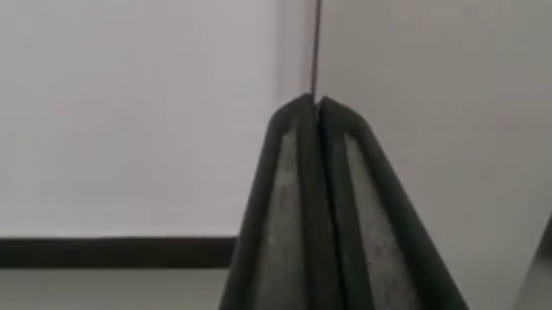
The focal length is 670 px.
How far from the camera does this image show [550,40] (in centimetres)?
50.3

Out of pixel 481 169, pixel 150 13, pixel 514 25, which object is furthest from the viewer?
pixel 150 13

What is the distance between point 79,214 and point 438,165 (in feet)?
1.917

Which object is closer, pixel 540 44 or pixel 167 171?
pixel 540 44

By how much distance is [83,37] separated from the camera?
0.788 metres

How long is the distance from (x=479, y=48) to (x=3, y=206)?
722mm

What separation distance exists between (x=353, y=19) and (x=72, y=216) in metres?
0.638

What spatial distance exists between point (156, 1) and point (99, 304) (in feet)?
1.561

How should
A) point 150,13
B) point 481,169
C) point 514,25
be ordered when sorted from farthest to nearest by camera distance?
point 150,13, point 481,169, point 514,25

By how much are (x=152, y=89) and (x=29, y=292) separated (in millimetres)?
398

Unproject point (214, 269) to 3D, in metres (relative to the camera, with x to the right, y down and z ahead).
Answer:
(-0.095, 0.174, 1.020)

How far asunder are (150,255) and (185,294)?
0.260 ft

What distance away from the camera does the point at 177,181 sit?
93.9 centimetres

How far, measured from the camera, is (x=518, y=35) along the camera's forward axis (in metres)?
0.499

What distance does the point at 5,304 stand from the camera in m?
0.986

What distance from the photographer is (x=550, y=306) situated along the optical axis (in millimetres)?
858

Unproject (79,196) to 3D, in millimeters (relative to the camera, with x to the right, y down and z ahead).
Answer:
(-280, 58, 949)

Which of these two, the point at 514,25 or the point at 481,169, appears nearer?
the point at 514,25

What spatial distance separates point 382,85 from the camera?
516 millimetres

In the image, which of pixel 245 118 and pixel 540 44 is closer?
pixel 540 44

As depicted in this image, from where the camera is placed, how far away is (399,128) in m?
0.546

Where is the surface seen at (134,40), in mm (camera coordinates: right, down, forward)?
(-168, -135, 790)

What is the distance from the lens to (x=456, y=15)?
482 mm
